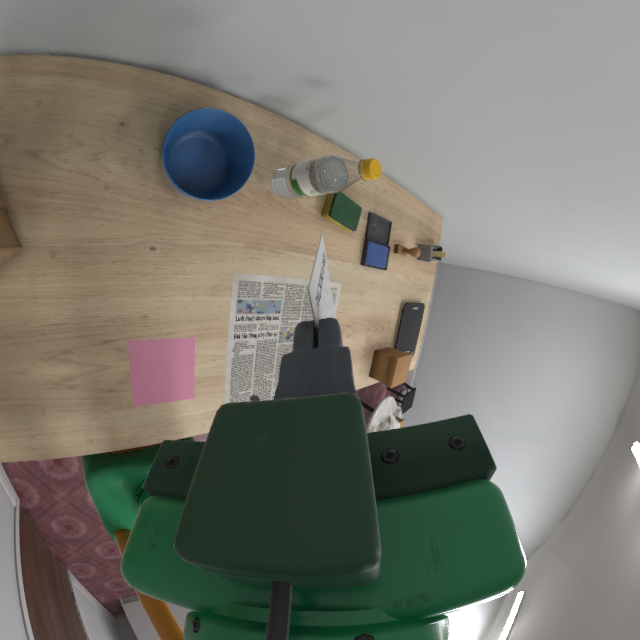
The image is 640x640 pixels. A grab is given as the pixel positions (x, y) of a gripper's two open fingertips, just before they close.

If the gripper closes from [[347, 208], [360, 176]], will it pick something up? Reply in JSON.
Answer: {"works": false, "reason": "finger_hits_object"}

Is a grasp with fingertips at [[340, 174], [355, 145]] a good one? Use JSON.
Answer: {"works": false, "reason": "slips"}

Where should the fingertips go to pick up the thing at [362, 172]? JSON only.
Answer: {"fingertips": [[355, 152], [361, 187]]}

